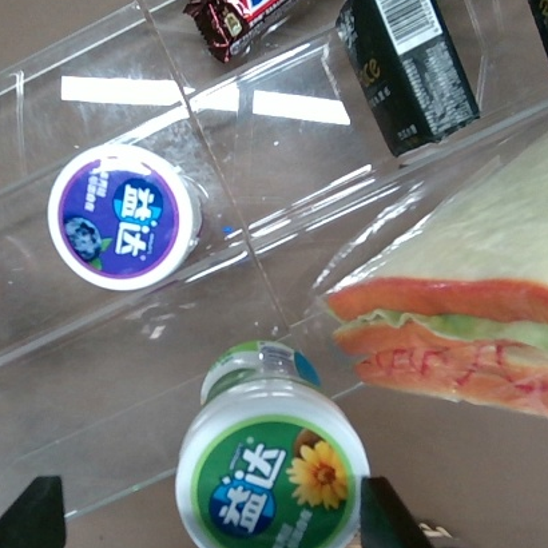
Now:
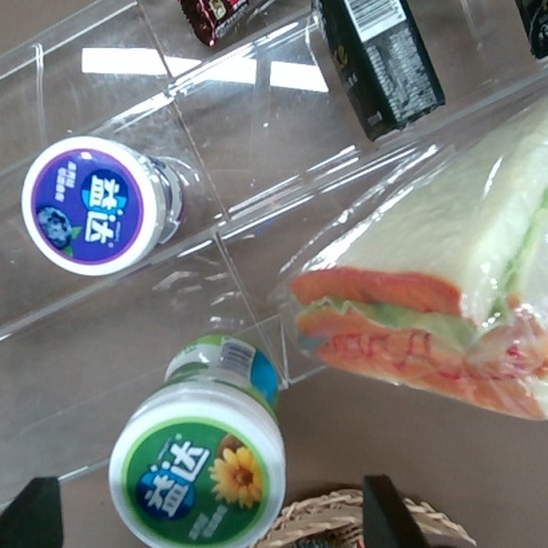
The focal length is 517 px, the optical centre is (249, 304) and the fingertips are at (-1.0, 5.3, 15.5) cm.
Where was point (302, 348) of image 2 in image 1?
[339, 365]
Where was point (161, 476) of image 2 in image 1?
[235, 488]
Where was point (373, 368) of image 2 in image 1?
[426, 384]
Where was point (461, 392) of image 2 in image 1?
[538, 406]
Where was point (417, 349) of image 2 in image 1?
[486, 362]
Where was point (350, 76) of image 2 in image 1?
[381, 90]
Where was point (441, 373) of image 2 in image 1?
[518, 386]
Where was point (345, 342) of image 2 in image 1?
[391, 358]
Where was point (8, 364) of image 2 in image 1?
[22, 387]
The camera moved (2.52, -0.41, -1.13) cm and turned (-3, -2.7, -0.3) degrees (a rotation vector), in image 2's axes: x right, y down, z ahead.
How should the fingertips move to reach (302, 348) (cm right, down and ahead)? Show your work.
Same point in image 1: (339, 365)
Lens distortion: small
Without the rotation = (339, 365) rotated by (3, 2.7, 0.3) degrees = (364, 339)
Disparity in x = 364 − 302 = 62 px
Pixels from centre = 364 − 249 = 115 px
Depth = (focal length × move right − pixels from centre × move ahead) / disparity = (517 × 2.52 − 115 × (-1.13)) / 62 = (1302.84 − (-129.95)) / 62 = 1432.79 / 62 = 23.1 cm
Right of the camera = (x − centre x) × depth / focal length = (302 − 249) × 23.1 / 517 = 2.4 cm
Down from the camera = (y − centre y) × depth / focal length = (348 − 304) × 23.1 / 517 = 2.0 cm
From the fingertips = (right, down, depth) − fingertips = (2.4, 2.0, 23.1) − (-1.0, 5.3, 15.5) = (3.4, -3.3, 7.6) cm
Between the fingers? no
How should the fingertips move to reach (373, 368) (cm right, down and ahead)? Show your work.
Same point in image 1: (426, 384)
Lens distortion: small
Without the rotation = (426, 384) rotated by (3, 2.7, 0.3) degrees = (452, 359)
Disparity in x = 452 − 373 = 79 px
Pixels from centre = 452 − 249 = 203 px
Depth = (focal length × move right − pixels from centre × move ahead) / disparity = (517 × 2.52 − 203 × (-1.13)) / 79 = (1302.84 − (-229.39)) / 79 = 1532.23 / 79 = 19.4 cm
Right of the camera = (x − centre x) × depth / focal length = (373 − 249) × 19.4 / 517 = 4.7 cm
Down from the camera = (y − centre y) × depth / focal length = (368 − 304) × 19.4 / 517 = 2.4 cm
From the fingertips = (right, down, depth) − fingertips = (4.7, 2.4, 19.4) − (-1.0, 5.3, 15.5) = (5.7, -2.9, 3.9) cm
Between the fingers? no
